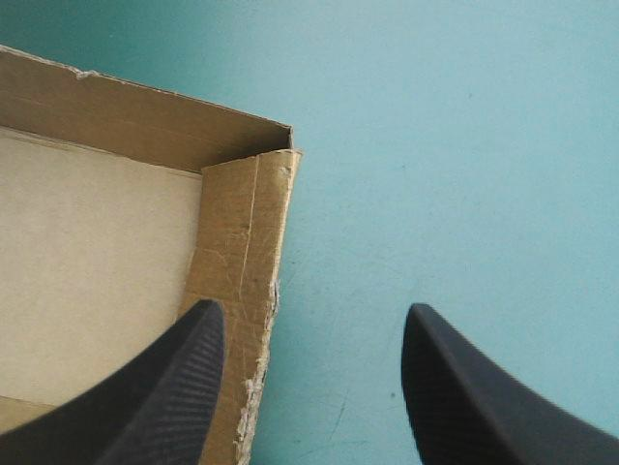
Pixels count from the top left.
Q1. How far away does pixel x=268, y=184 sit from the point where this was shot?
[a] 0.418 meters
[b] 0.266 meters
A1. [b]

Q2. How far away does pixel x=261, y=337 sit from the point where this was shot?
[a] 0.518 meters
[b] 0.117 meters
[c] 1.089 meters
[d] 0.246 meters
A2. [d]

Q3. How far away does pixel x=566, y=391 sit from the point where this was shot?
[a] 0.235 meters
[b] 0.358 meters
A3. [b]

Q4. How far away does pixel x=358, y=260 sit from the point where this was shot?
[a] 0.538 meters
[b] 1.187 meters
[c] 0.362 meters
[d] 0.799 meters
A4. [c]

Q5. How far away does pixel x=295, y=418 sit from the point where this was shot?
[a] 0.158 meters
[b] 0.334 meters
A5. [b]

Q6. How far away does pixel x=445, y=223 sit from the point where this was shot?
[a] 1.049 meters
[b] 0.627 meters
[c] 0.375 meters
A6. [c]

